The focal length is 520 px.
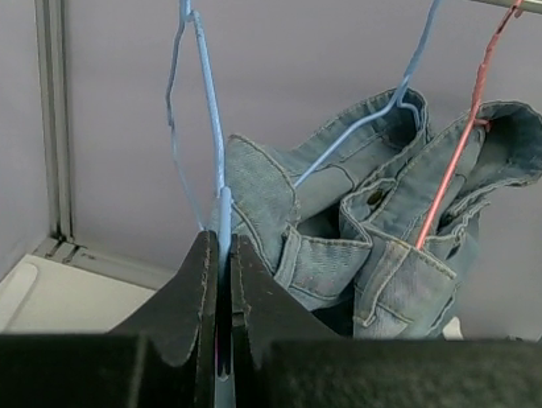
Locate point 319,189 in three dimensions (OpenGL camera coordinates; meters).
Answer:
(0.036, 0.011, -0.394)

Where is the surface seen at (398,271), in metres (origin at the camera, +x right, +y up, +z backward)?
(0.076, -0.040, -0.317)

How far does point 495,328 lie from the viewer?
0.814 meters

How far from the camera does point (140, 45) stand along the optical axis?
64.5cm

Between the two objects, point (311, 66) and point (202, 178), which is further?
point (202, 178)

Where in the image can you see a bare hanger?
[223,206]

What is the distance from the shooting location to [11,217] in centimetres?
69.2

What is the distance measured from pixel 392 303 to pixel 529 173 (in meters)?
0.235

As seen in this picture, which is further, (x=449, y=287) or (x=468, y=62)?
(x=468, y=62)

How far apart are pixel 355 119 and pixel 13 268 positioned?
54.4 cm

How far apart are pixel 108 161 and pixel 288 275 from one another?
519mm

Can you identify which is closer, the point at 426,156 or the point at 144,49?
the point at 426,156

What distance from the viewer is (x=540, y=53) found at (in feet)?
1.896

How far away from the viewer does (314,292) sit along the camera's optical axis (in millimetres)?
325

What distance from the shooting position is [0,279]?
2.315 feet

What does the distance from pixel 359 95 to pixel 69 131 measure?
1.379 ft

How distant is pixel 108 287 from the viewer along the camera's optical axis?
0.748 metres

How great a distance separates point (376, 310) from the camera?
317mm

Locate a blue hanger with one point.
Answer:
[421, 48]
